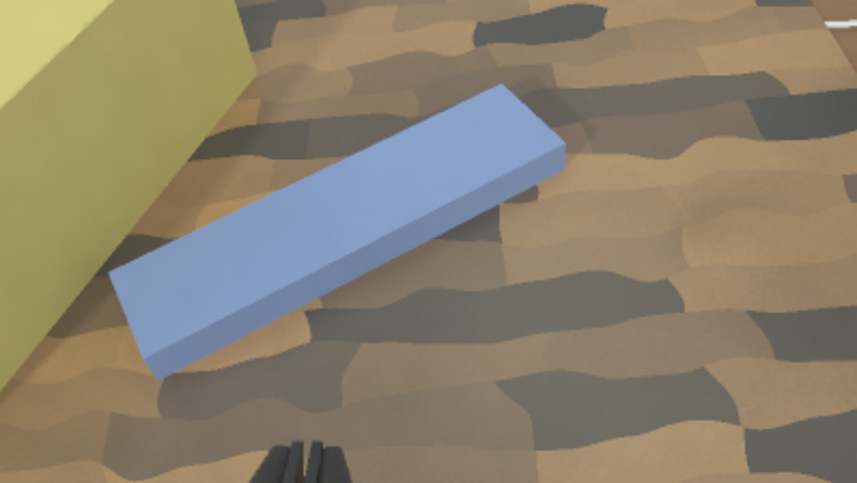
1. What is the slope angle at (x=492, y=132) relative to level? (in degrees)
~0 degrees
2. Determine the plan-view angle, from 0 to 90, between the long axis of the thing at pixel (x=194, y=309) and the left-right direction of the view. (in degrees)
~31 degrees
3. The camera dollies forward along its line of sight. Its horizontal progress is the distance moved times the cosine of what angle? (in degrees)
~51 degrees
